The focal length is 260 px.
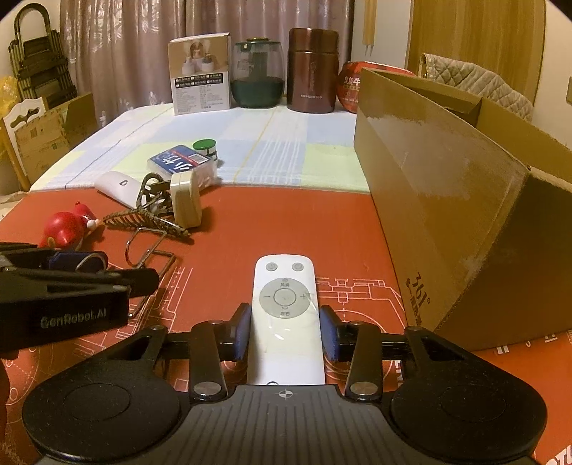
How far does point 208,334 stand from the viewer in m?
0.09

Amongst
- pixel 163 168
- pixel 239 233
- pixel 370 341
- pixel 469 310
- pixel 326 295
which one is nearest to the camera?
pixel 370 341

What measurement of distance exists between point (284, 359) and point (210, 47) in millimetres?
589

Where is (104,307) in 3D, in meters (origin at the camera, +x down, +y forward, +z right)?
(0.025, 0.092, -0.075)

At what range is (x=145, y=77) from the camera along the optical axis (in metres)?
1.22

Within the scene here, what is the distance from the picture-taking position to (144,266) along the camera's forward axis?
0.663 ft

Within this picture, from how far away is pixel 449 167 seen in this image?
4.39 inches

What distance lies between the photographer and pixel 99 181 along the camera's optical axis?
0.29 metres

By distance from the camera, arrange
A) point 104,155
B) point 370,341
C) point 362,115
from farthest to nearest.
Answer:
point 104,155 → point 362,115 → point 370,341

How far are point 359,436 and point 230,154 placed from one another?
1.209 ft

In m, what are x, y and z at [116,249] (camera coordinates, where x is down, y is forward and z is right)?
(0.002, 0.216, -0.157)

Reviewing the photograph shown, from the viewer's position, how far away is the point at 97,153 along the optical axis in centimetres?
39.4

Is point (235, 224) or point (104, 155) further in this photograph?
point (104, 155)

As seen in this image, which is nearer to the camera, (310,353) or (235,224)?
(310,353)

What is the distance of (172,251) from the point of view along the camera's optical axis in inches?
8.52

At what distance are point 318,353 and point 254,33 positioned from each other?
153.0 cm

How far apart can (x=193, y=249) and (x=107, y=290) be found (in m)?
0.12

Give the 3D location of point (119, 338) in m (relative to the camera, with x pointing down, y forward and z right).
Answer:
(0.062, 0.152, -0.113)

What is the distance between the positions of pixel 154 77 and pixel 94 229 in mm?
1536

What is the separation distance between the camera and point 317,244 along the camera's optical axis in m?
0.23

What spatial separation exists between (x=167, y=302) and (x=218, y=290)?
40 millimetres

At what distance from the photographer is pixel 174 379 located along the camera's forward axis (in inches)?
5.08

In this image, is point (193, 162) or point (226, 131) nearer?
point (193, 162)
